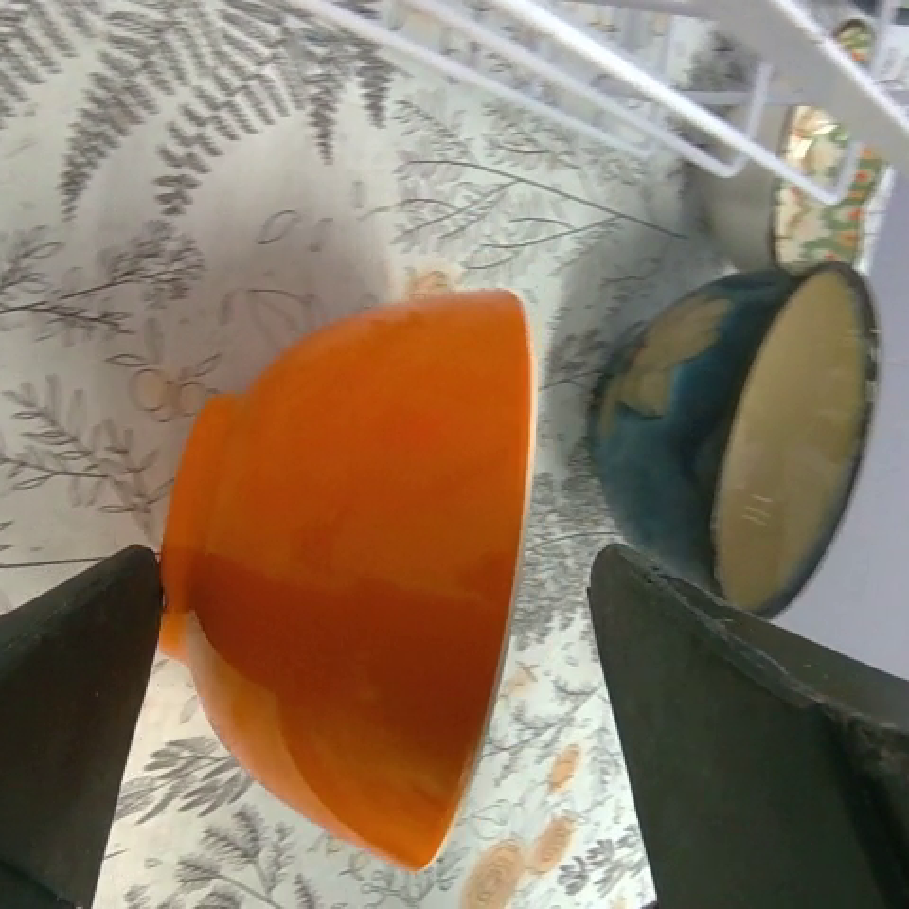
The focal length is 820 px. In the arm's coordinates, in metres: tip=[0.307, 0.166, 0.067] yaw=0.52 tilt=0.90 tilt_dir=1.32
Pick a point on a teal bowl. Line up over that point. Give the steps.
Teal bowl: at (730, 408)
Spot straight below the gripper: (196, 484)
Offset right in the image: about 0.134 m
Offset up in the image: about 0.009 m
Image right, in the arm's axes = (cos(yaw), sin(yaw)) = (cos(0.52), sin(0.52)) = (0.868, 0.497)
Image up, in the arm's axes = (-sin(yaw), cos(yaw)) = (-0.497, 0.868)
Move = offset right * image right + offset up * image up = 0.134 * (0.868, 0.497) + 0.009 * (-0.497, 0.868) = (0.112, 0.074) m
Goal = tip + move = (0.307, 0.166) + (0.112, 0.074) = (0.419, 0.240) m
Length of the move = sqrt(0.112^2 + 0.074^2) = 0.134 m
Lined up already (within 0.02 m)? 0.134 >= 0.02, so no
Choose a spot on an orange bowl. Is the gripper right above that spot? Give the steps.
Orange bowl: at (339, 553)
Spot straight below the gripper: (196, 484)
Offset right in the image: about -0.019 m, after correcting for the viewing angle (in raw pixels, the point is right of the landing spot)
Offset up in the image: about 0.012 m, after correcting for the viewing angle (in raw pixels, the point is below the landing spot)
Image right, in the arm's axes = (cos(yaw), sin(yaw)) = (cos(0.52), sin(0.52)) = (0.868, 0.497)
Image up, in the arm's axes = (-sin(yaw), cos(yaw)) = (-0.497, 0.868)
Move = offset right * image right + offset up * image up = -0.019 * (0.868, 0.497) + 0.012 * (-0.497, 0.868) = (-0.022, 0.001) m
Goal = tip + move = (0.307, 0.166) + (-0.022, 0.001) = (0.285, 0.167) m
Length of the move = sqrt((-0.022)^2 + 0.001^2) = 0.022 m
Lined up (within 0.02 m)? 0.022 >= 0.02, so no
